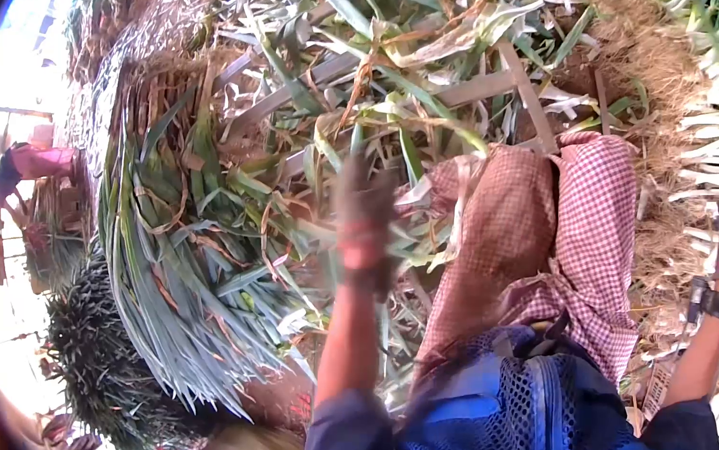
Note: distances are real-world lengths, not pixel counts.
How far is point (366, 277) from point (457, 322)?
6.14 inches

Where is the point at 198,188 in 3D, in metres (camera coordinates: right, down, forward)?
(-0.358, -0.074, 0.572)

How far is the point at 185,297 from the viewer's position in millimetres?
539

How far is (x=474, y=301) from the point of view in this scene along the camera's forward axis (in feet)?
1.267

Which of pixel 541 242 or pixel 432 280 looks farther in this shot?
pixel 432 280

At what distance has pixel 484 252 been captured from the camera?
397 millimetres

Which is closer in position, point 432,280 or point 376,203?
point 376,203

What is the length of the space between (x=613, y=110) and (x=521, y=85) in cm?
46.4

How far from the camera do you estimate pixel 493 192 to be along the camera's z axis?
1.340 feet

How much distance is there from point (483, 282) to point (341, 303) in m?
0.202

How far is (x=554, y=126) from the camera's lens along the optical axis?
66.2 cm

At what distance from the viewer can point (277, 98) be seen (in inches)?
23.98

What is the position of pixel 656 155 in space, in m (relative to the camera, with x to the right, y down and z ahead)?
(0.810, -0.190, 0.478)

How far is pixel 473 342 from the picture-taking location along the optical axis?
1.197ft

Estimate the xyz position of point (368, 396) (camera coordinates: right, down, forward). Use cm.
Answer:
(0.3, 20.9, 31.6)

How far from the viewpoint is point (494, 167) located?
425mm

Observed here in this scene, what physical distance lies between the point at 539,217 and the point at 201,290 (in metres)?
0.670

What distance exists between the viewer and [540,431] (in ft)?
0.515

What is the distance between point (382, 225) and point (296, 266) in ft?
1.634

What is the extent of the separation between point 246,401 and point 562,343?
134.1 centimetres
